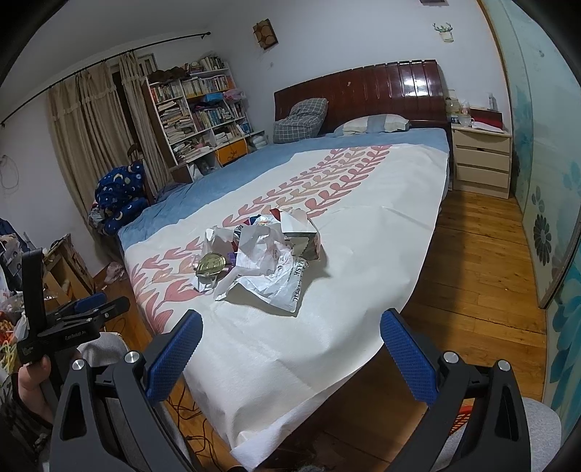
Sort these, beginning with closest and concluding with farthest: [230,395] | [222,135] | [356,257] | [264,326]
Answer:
[230,395] < [264,326] < [356,257] < [222,135]

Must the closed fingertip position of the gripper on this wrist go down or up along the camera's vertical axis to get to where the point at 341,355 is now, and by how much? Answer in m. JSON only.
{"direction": "down", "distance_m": 0.088}

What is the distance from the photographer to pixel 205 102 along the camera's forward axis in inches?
84.75

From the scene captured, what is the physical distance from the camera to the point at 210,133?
2.309 metres

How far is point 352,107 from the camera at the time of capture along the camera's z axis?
1.658 meters

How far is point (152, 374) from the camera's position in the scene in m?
0.064

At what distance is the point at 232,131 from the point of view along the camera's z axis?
2.515m

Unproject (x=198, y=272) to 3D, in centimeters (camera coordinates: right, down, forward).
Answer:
(-15.4, 3.9, 34.8)

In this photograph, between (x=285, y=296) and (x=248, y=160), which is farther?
(x=248, y=160)

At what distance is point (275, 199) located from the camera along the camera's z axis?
2.403ft

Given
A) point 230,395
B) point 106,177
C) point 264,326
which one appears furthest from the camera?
point 106,177

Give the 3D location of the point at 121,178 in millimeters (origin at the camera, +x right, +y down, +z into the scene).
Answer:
(-1432, -598, 1417)

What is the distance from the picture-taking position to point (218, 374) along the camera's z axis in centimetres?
20.9

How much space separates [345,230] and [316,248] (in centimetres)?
12.8

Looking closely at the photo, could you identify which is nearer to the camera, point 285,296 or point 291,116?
point 285,296

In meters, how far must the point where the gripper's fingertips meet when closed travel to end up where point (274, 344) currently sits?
0.124

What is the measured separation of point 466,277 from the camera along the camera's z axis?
0.755 metres

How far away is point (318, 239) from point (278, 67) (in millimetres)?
2648

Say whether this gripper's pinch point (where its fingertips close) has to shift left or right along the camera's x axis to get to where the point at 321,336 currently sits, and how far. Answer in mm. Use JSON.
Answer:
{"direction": "right", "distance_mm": 35}

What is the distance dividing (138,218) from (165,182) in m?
1.094

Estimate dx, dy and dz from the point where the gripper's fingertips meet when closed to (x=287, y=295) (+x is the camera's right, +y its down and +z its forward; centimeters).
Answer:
(-0.5, 1.9, 13.3)

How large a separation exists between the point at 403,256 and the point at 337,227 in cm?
14.2

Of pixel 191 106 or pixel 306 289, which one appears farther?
pixel 191 106

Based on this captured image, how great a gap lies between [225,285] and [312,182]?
60.0 centimetres

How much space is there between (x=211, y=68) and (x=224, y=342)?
3209 mm

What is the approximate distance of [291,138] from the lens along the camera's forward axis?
1.851 meters

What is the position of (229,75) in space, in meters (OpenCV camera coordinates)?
(-0.830, -2.362, 2.268)
